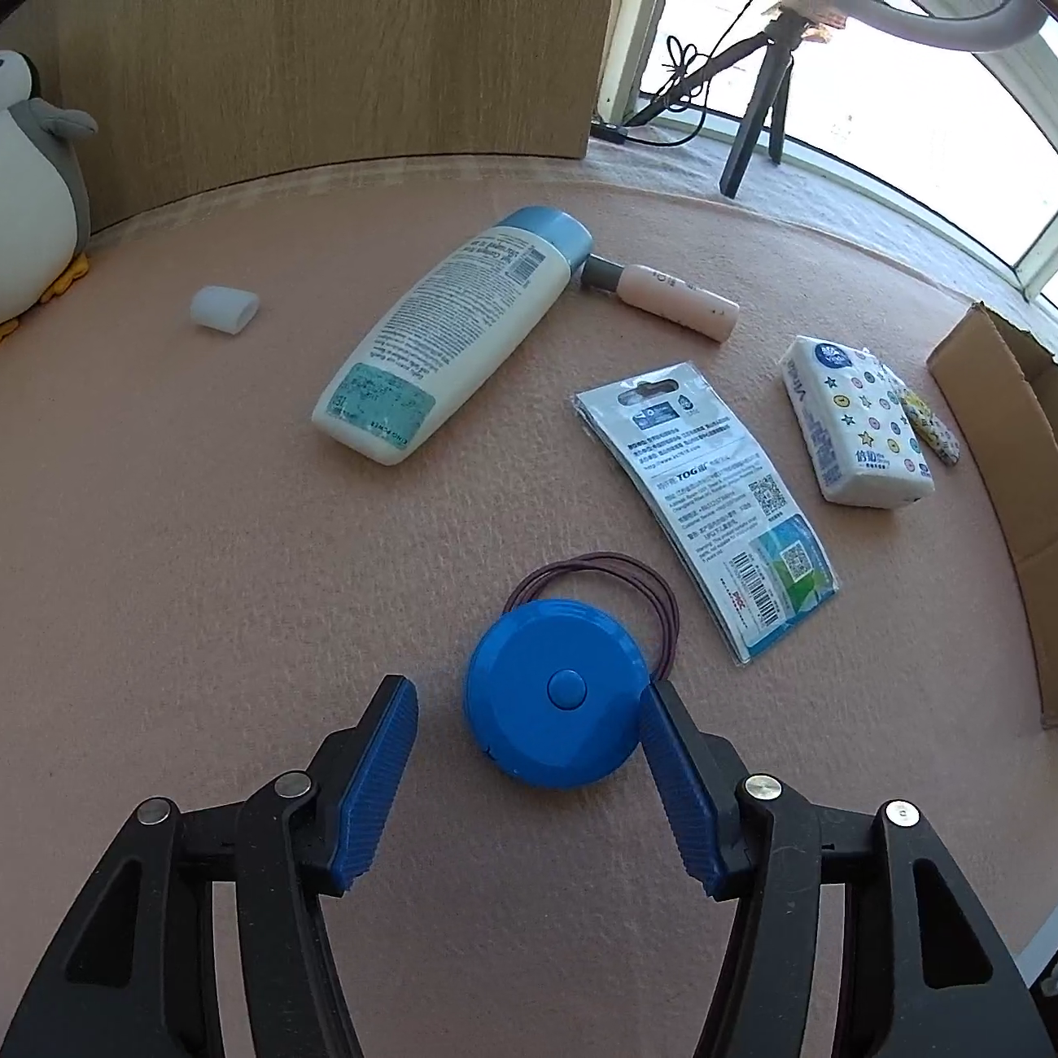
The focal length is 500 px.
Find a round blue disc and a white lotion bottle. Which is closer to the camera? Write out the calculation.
Round blue disc: pixel (558, 677), depth ≈ 11.9 cm
White lotion bottle: pixel (464, 317), depth ≈ 15.7 cm
Depths: 11.9 < 15.7
Answer: round blue disc
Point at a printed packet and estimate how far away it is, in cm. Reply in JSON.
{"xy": [698, 468], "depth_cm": 16.5}
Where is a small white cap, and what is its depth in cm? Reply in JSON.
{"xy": [215, 306], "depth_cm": 16.8}
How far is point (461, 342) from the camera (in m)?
0.155
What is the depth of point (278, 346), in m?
0.175
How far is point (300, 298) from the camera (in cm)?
18.7
